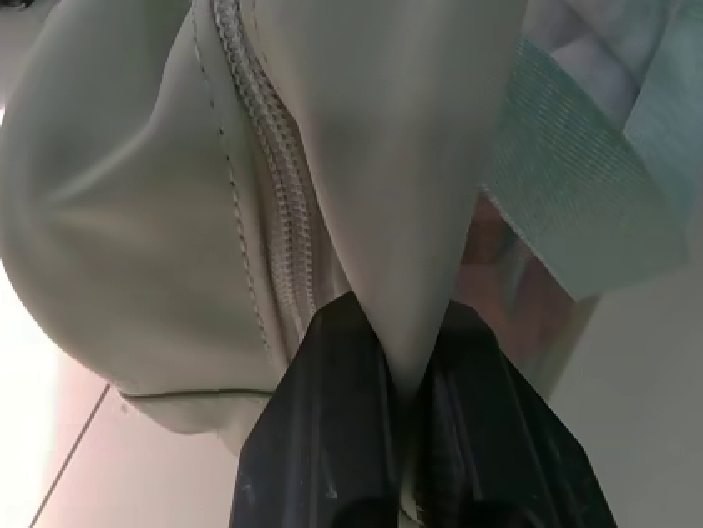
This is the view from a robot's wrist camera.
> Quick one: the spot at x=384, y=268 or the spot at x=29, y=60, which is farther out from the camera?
The spot at x=29, y=60.
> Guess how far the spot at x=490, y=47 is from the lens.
7.4 cm.
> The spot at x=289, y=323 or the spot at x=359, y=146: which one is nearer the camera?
The spot at x=359, y=146.
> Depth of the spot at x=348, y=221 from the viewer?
7.8 cm.
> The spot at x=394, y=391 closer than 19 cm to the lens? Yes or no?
Yes.
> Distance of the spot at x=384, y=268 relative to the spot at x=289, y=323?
3.5 cm.
